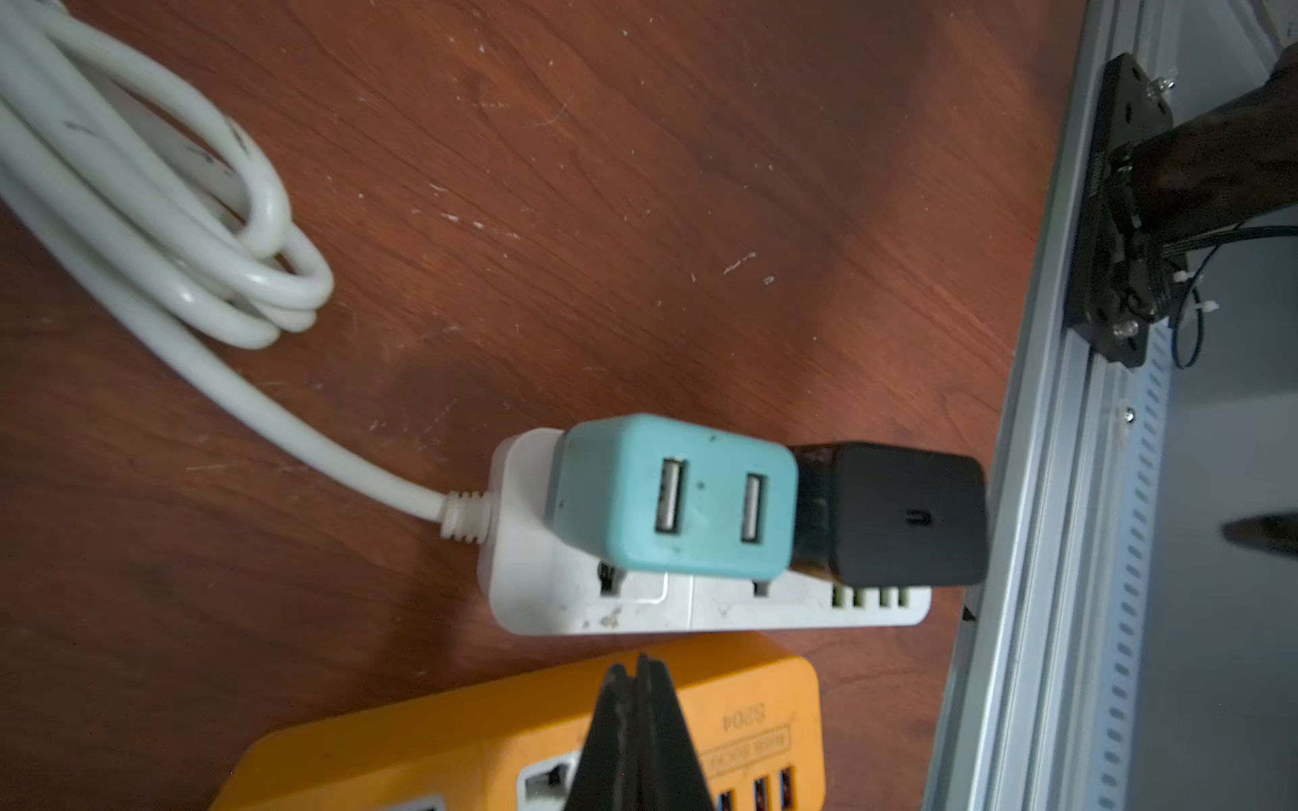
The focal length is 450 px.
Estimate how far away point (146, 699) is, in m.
0.11
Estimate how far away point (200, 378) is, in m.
0.10
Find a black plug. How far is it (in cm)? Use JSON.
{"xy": [890, 525], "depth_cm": 9.2}
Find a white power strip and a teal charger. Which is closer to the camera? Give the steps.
White power strip: at (538, 578), depth ≈ 11.1 cm
Teal charger: at (669, 497), depth ≈ 8.2 cm
Compare the depths: 8.2 < 11.1
Closer: teal charger
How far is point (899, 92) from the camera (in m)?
0.23
